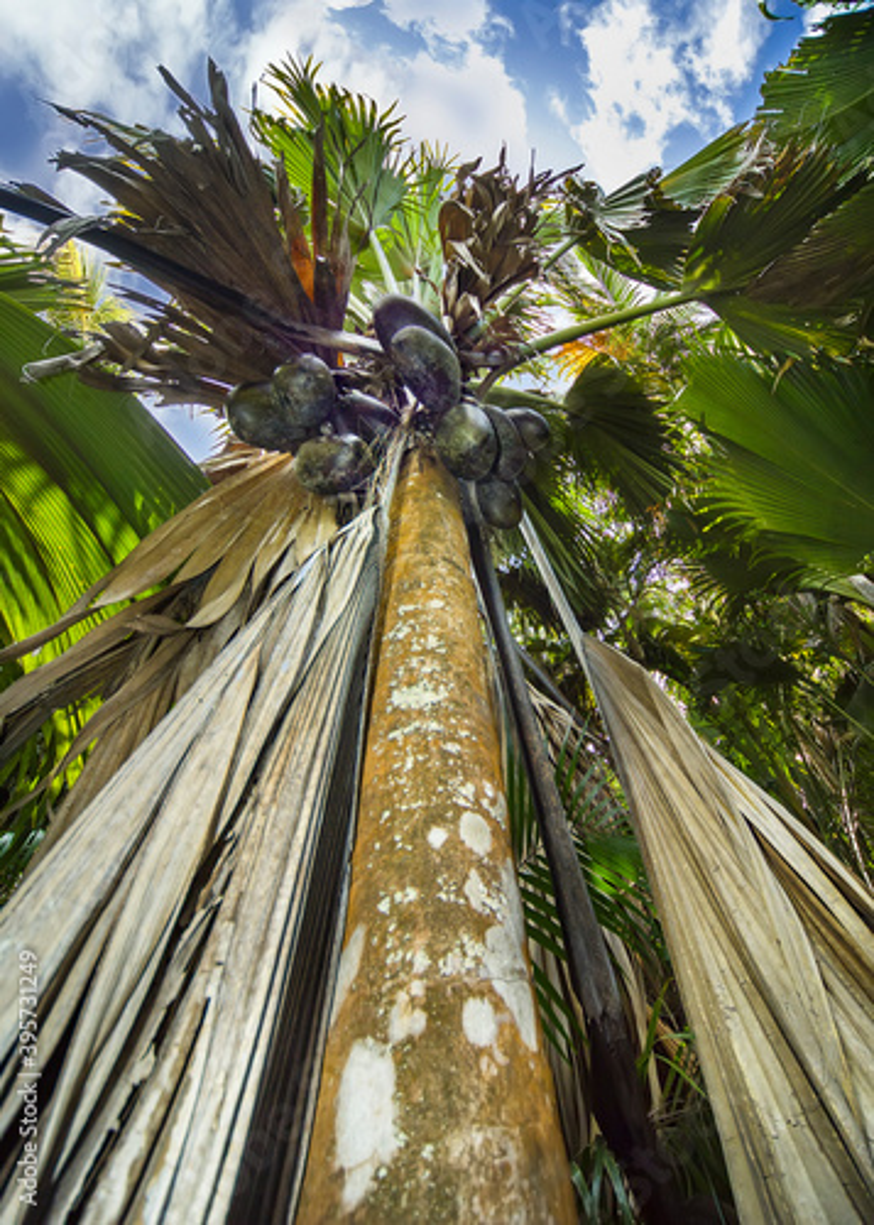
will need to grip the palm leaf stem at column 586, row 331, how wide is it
0.08 metres
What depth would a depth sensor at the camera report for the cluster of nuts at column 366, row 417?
2.92 metres
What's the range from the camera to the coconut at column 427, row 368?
2.61 metres
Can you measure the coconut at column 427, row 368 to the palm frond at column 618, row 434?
2.31 metres
